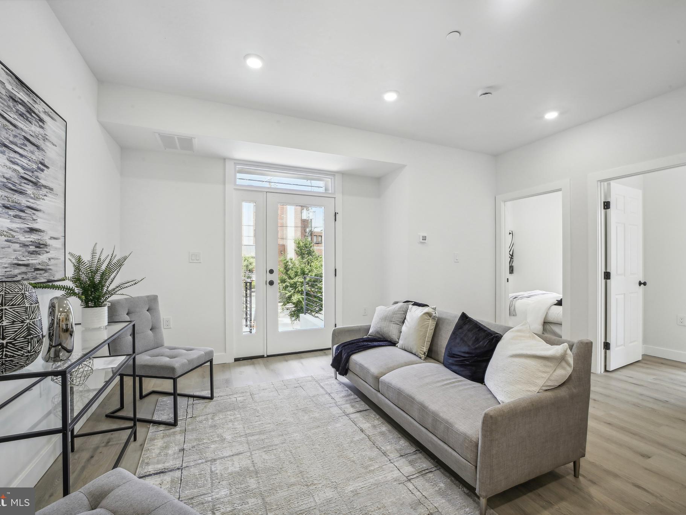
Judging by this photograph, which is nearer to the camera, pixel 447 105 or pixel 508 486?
pixel 508 486

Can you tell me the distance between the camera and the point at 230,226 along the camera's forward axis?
3648 mm

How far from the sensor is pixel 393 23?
6.74ft

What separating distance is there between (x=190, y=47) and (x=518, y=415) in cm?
296

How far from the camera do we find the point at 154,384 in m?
2.95

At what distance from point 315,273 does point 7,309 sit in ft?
10.3

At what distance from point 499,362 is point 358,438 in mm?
998

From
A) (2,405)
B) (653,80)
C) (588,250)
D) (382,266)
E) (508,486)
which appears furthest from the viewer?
(382,266)

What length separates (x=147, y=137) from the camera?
2993 millimetres

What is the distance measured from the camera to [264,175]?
155 inches

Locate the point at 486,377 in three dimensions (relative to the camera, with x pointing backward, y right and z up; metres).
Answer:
(-1.91, 0.84, -0.70)

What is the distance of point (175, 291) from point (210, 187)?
1204 mm

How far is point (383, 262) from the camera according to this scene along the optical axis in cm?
447

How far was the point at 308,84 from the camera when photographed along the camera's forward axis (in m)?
2.74

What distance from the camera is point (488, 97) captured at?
118 inches

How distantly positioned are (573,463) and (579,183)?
115 inches

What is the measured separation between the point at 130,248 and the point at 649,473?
431cm

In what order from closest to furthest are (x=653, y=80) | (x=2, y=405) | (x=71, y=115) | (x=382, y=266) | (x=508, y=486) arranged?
(x=2, y=405) → (x=508, y=486) → (x=71, y=115) → (x=653, y=80) → (x=382, y=266)

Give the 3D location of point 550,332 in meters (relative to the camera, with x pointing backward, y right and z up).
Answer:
(-4.01, 2.54, -0.92)

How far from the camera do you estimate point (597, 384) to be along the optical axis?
3.11 meters

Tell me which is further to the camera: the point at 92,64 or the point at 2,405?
the point at 92,64

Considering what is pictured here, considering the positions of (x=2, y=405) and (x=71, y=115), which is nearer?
(x=2, y=405)

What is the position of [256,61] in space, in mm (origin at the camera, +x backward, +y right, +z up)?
(-2384, -647, 1454)
